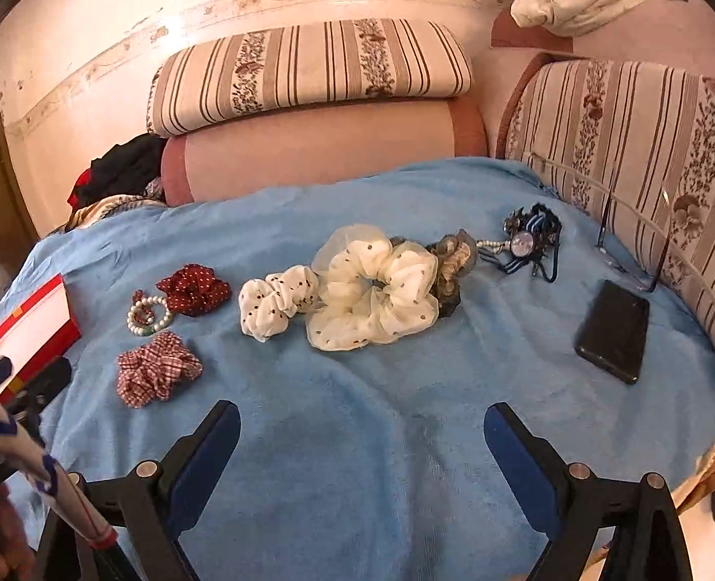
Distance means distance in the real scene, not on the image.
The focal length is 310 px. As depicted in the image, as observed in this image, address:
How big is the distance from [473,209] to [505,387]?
1.095 feet

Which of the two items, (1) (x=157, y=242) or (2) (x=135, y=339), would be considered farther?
(1) (x=157, y=242)

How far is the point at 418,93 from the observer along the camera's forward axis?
1.859ft

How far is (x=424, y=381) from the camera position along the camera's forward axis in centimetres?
23.5

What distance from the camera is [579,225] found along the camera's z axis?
0.38 meters

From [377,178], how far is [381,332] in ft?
1.45

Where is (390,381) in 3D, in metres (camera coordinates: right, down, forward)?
(0.026, 0.072, 0.238)

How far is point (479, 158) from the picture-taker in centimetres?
61.1

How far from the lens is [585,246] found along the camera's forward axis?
0.36m

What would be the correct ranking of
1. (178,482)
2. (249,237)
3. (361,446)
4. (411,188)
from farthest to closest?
(411,188)
(249,237)
(361,446)
(178,482)

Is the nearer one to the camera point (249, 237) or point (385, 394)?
point (385, 394)

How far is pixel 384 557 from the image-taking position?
0.430ft

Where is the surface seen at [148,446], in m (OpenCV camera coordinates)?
(-0.177, 0.127, 0.192)

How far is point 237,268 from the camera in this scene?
1.251 ft

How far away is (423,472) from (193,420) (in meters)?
0.19

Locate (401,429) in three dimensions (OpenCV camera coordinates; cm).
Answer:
(2.9, 9.1, 18.7)

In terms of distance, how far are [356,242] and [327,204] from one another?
0.27 meters

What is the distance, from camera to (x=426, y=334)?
27.8 centimetres

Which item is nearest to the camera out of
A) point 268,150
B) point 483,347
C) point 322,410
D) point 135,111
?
point 322,410

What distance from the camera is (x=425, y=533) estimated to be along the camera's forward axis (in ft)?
0.46

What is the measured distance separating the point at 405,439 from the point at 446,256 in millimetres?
166

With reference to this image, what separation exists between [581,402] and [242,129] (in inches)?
29.66

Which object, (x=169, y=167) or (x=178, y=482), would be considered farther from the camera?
(x=169, y=167)
